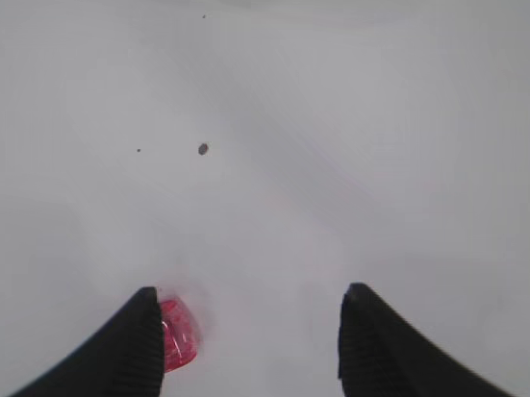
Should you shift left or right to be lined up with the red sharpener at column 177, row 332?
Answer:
left
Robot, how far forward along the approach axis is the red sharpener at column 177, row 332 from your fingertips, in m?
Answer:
0.120 m
